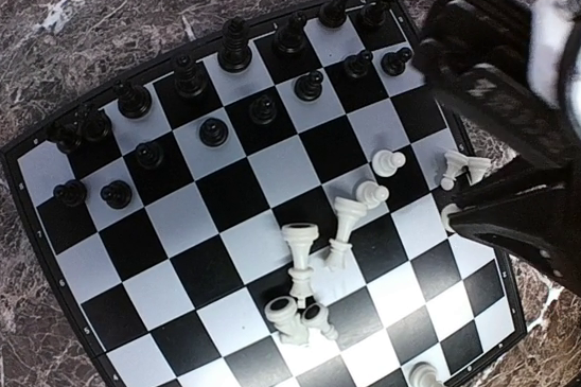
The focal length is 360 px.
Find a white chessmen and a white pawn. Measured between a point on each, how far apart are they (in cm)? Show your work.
White chessmen: pixel (423, 375), depth ~ 21.5 cm
White pawn: pixel (371, 193), depth ~ 20.2 cm
Gap across the image ~ 12.2 cm
Depth gap = 21.5 - 20.2 = 1.3 cm
Straight-line distance = sqrt(gap across the image**2 + depth gap**2) = sqrt(12.2**2 + 1.3**2) = 12.3 cm
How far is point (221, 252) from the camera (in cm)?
19.7
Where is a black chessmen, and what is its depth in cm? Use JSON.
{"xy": [134, 103], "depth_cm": 17.1}
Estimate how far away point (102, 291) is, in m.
0.19
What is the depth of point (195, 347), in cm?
19.7
